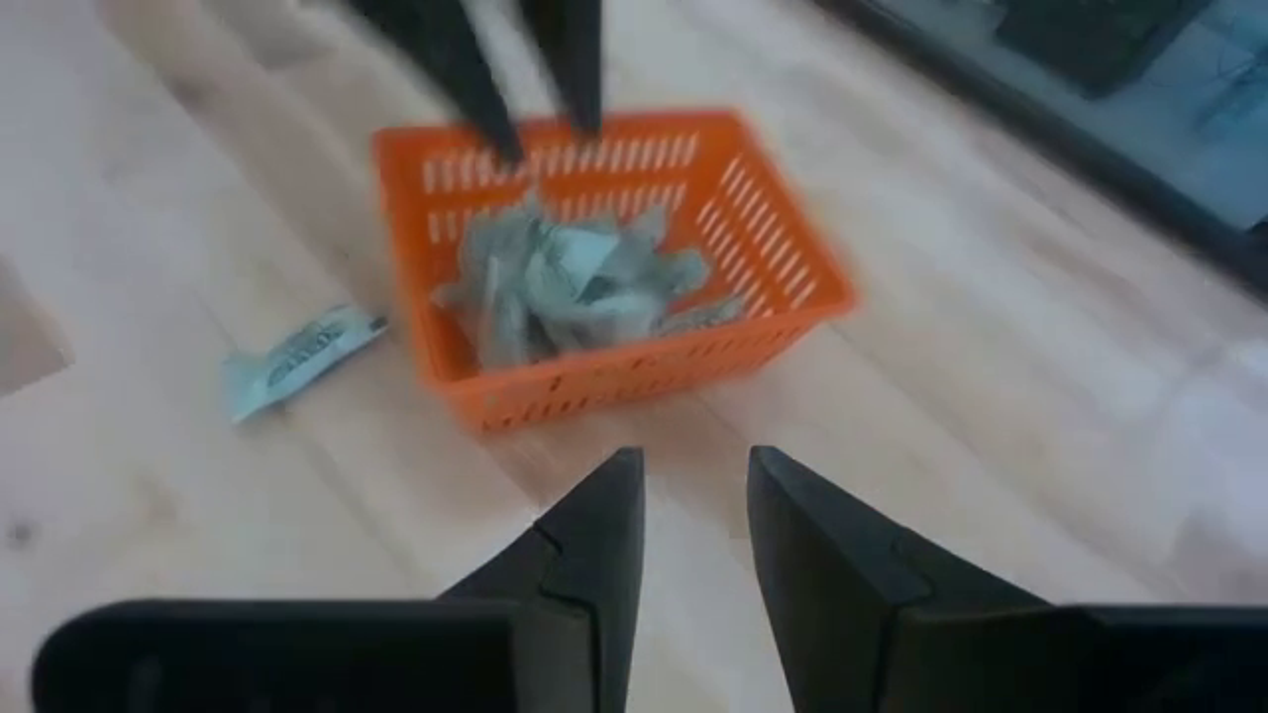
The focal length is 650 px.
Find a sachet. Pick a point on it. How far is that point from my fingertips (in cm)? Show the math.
Where the fingertips would meet: pixel (698, 472), depth: about 10.9 cm
Sachet: pixel (300, 357), depth: about 23.0 cm
Forward = object depth - fingertip depth = 23.0 - 10.9 = 12.1 cm
Right of the fingertips: about -13.1 cm
Down from the fingertips: about -2.0 cm
Straight-line distance = sqrt(forward^2 + right^2 + down^2) = sqrt(12.1^2 + (-13.1)^2 + (-2.0)^2) = 17.9 cm
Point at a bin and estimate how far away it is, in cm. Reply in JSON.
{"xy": [603, 268], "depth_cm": 24.1}
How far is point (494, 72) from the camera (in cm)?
18.8
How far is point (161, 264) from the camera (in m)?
0.249
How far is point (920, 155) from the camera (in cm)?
39.3
